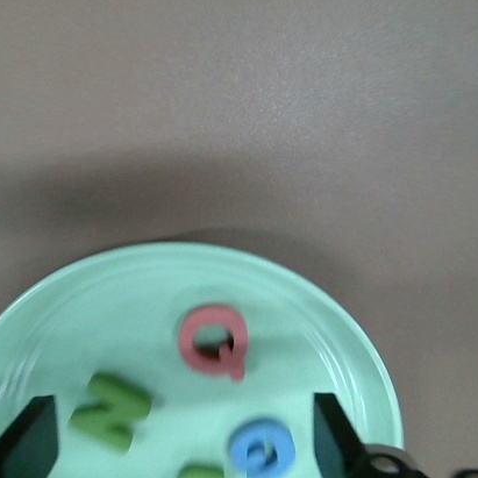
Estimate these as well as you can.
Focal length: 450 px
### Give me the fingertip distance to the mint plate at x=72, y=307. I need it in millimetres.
72 mm.

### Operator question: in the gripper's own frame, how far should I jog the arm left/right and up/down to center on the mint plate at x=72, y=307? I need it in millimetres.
53 mm to the left and 24 mm up.

